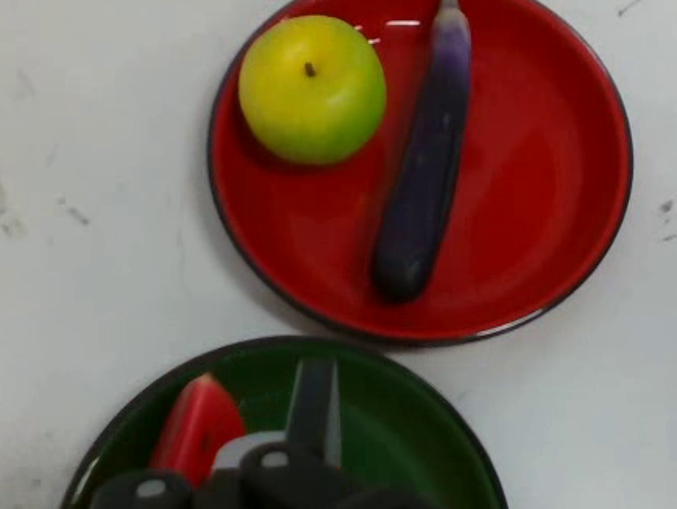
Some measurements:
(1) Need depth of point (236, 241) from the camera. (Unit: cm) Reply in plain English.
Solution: Looking through the camera, point (236, 241) is about 50.4 cm away.
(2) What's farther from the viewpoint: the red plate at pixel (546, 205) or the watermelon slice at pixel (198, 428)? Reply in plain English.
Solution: When the red plate at pixel (546, 205) and the watermelon slice at pixel (198, 428) are compared by camera distance, the farther is the red plate.
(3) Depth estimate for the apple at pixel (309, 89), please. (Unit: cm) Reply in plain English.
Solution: From the lens, the apple at pixel (309, 89) is about 50.7 cm away.
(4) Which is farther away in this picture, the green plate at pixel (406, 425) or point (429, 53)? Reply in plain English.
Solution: Of the green plate at pixel (406, 425) and point (429, 53), the one with the larger depth is point (429, 53).
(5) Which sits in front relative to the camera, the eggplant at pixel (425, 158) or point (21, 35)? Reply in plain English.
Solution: Of the eggplant at pixel (425, 158) and point (21, 35), the one in front from the camera's view is the eggplant at pixel (425, 158).
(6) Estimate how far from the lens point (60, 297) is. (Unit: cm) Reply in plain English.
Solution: Point (60, 297) appears at a camera distance of 51.9 cm.
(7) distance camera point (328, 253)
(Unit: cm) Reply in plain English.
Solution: In camera coordinates, point (328, 253) has a depth of 52.5 cm.
